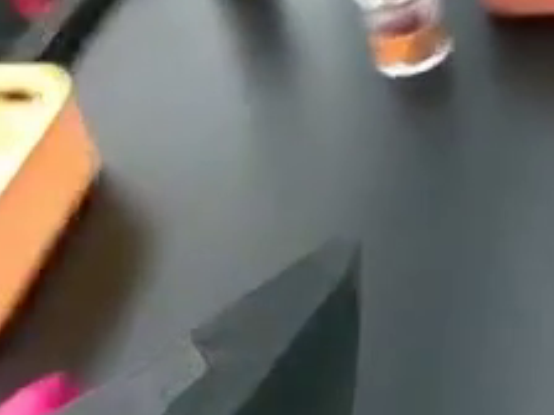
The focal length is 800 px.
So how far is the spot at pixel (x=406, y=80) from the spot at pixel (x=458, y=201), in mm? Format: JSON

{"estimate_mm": 97}

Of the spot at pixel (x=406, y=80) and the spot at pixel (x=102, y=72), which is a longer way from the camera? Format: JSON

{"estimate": "spot at pixel (x=102, y=72)"}

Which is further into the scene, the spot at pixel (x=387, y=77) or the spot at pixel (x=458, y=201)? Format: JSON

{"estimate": "spot at pixel (x=387, y=77)"}

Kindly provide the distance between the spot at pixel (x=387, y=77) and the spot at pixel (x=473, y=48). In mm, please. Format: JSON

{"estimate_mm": 53}

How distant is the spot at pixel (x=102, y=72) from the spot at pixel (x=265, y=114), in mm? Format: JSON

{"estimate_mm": 136}

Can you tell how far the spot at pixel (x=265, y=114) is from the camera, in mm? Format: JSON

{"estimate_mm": 466}

